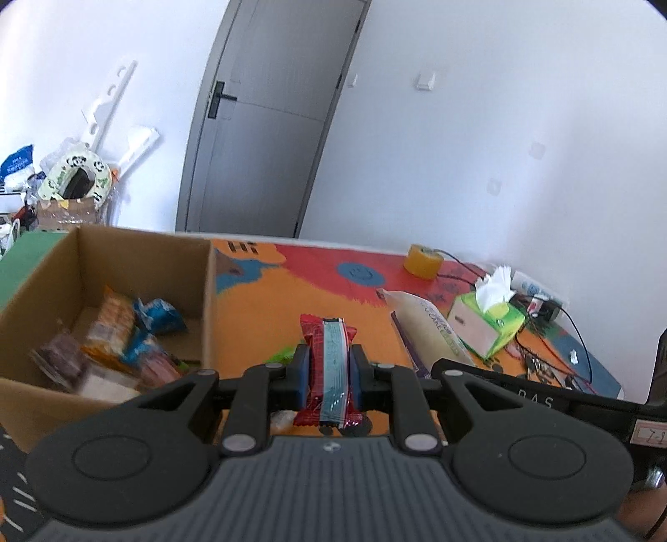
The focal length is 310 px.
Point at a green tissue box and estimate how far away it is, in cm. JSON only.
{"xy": [487, 325], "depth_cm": 42.2}
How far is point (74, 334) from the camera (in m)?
0.227
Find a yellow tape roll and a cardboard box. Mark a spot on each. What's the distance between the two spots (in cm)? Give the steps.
Yellow tape roll: at (423, 260), depth ≈ 65.9 cm
Cardboard box: at (146, 254), depth ≈ 27.1 cm
Offset in the image plane ≈ 38.8 cm
Depth offset = 65.9 − 27.1 = 38.8 cm
Total distance = √(offset in the image plane² + depth offset²) = √(38.8² + 38.8²) = 54.9 cm
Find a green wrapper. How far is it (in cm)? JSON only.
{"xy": [281, 355], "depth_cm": 31.6}
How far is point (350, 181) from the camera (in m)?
1.692
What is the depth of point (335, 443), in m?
0.059
